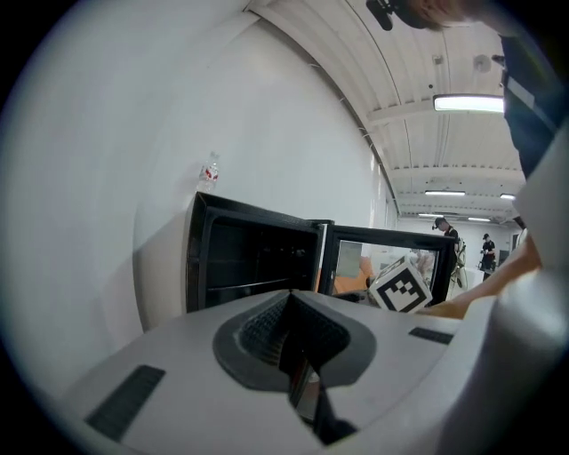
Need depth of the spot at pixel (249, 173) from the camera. It's 630mm away.
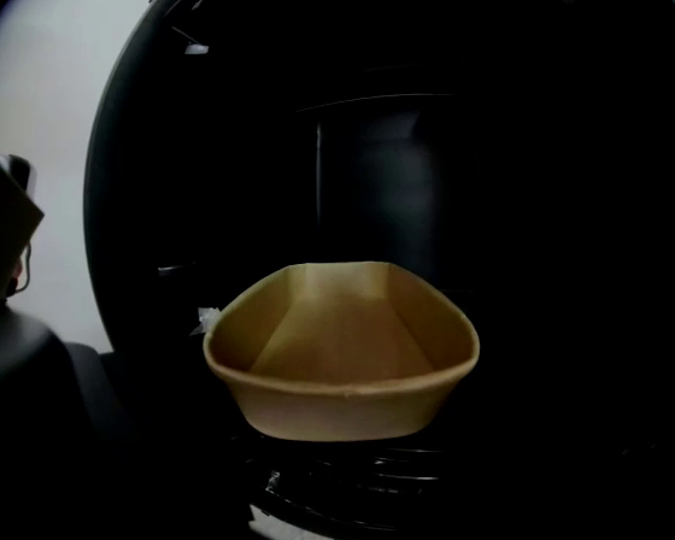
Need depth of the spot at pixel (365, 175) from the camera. It's 290mm away.
